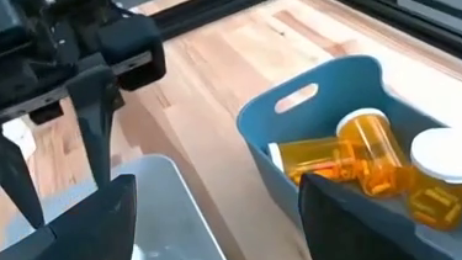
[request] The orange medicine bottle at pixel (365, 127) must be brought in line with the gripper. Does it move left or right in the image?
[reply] left
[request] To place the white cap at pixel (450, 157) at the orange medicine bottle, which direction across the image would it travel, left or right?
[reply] left
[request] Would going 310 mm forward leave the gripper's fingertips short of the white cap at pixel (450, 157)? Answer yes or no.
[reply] no
